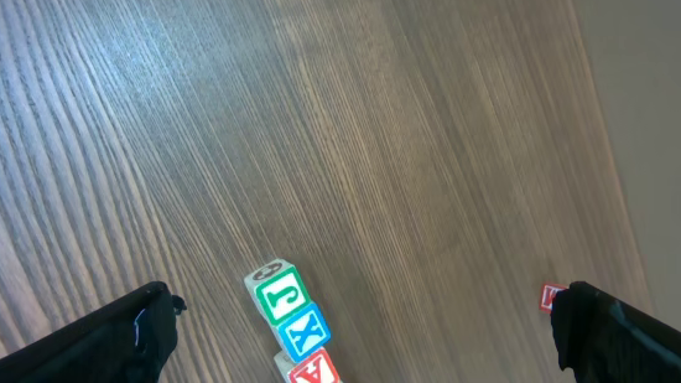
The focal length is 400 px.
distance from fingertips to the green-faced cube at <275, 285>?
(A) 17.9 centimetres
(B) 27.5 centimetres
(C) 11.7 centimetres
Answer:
A
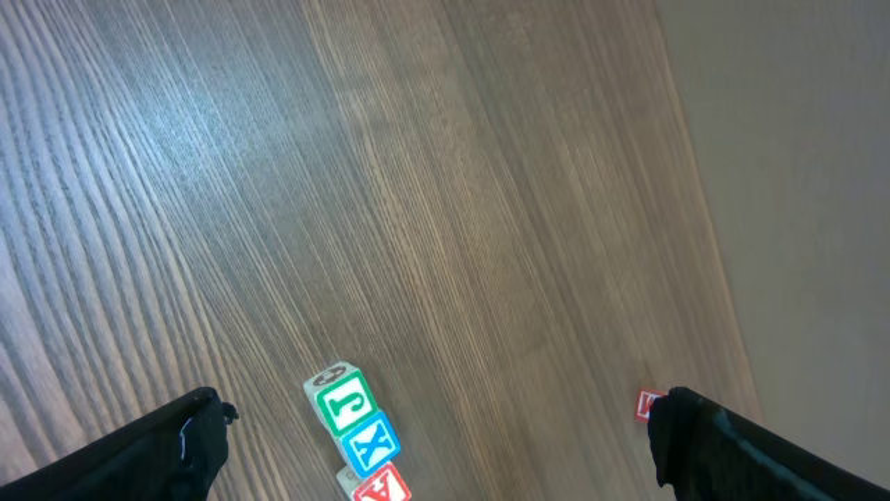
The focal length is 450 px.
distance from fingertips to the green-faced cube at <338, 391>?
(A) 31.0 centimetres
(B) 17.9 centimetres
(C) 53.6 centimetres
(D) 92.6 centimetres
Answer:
B
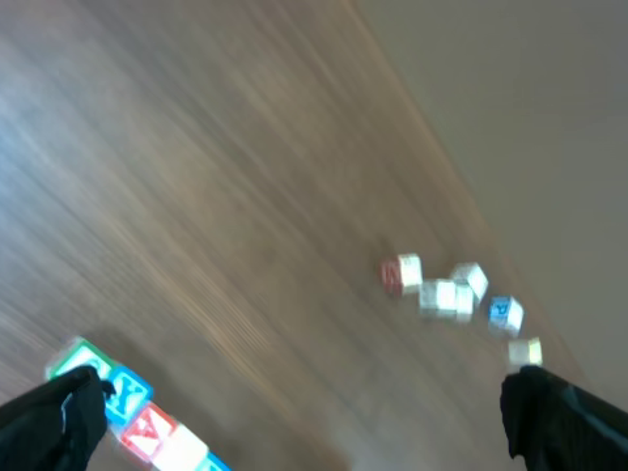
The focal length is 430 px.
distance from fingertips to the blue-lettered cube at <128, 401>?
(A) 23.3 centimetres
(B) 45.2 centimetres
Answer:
A
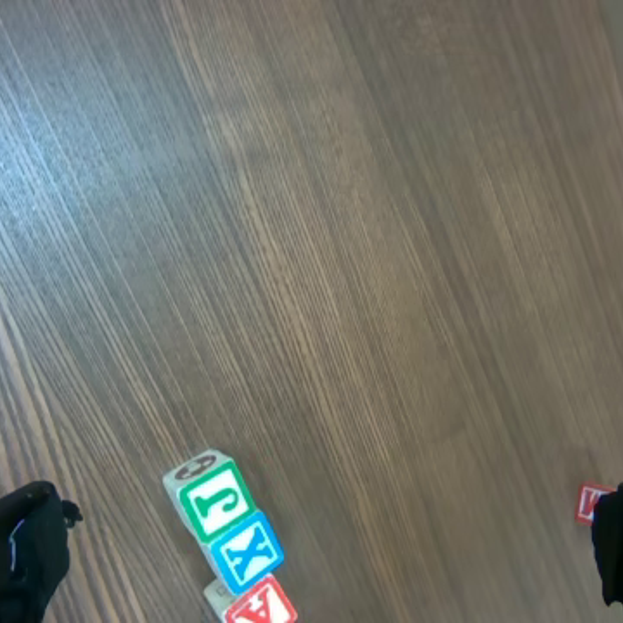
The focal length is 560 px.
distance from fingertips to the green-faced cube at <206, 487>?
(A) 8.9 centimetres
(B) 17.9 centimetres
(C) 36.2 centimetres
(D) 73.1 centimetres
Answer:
B
